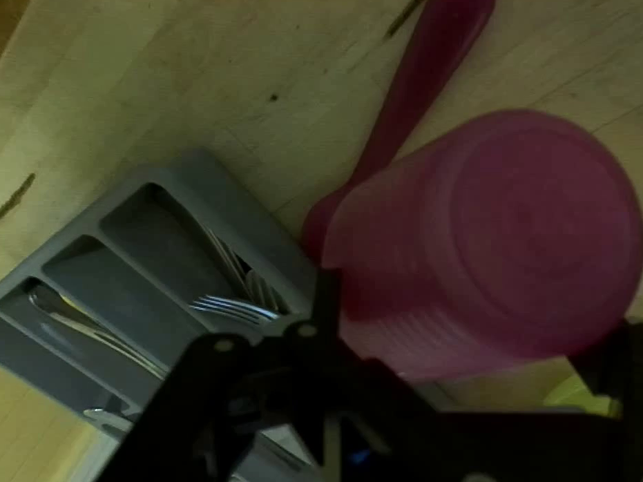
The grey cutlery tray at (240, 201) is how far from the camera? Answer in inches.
9.6in

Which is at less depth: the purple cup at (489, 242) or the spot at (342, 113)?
the purple cup at (489, 242)

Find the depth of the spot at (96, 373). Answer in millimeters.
343mm

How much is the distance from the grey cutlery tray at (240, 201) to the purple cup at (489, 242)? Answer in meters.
0.152m

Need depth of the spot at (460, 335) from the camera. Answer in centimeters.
11.7cm

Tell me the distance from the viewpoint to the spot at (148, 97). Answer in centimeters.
23.8cm

